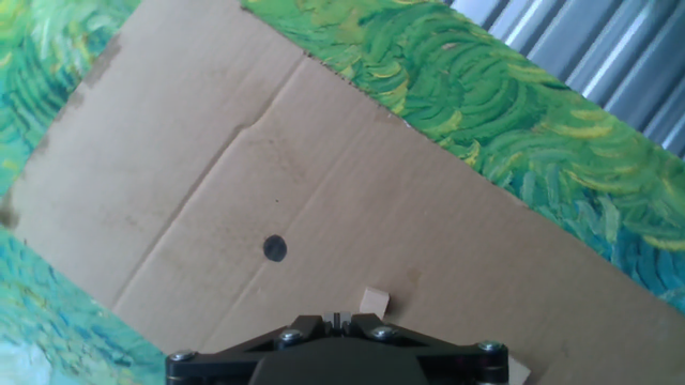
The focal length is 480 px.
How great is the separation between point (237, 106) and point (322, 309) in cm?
19.3

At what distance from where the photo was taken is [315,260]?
419 mm

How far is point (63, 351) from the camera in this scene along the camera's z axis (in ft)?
1.435

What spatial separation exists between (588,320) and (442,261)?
0.421 ft

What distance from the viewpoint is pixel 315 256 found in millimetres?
419

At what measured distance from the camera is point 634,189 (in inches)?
16.11

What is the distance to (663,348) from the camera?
40.1 cm

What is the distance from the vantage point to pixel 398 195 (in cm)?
41.6

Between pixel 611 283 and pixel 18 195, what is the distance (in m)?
0.523

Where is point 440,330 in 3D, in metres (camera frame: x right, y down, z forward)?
(0.080, 0.121, 0.411)

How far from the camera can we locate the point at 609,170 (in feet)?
1.348

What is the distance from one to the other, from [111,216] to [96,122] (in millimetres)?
85

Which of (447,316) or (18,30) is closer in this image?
(447,316)

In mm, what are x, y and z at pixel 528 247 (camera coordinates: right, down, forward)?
(154, 50, 409)

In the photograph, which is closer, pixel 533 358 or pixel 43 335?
pixel 533 358

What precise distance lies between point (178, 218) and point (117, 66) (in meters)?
0.147

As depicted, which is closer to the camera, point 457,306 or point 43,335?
point 457,306

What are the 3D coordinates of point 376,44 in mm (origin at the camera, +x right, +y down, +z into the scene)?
(27, -127, 426)

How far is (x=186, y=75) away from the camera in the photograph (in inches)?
16.93

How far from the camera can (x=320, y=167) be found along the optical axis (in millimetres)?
421

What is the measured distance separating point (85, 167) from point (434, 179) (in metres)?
0.309
